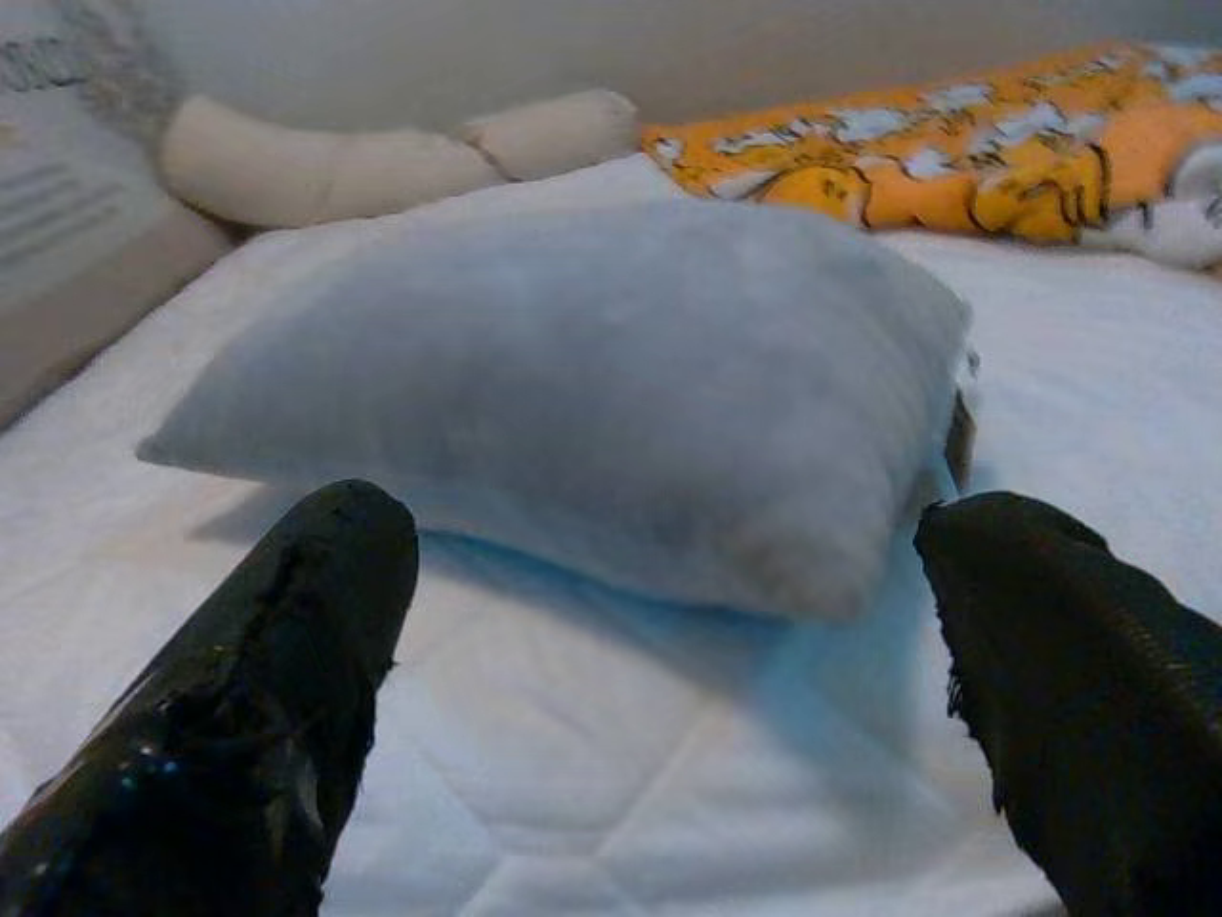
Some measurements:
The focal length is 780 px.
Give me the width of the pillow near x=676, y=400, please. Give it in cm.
16.1 centimetres
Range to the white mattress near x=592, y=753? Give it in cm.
30.8 centimetres
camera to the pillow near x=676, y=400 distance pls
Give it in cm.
27.0 centimetres
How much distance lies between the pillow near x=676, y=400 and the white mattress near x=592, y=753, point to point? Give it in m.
0.147 metres
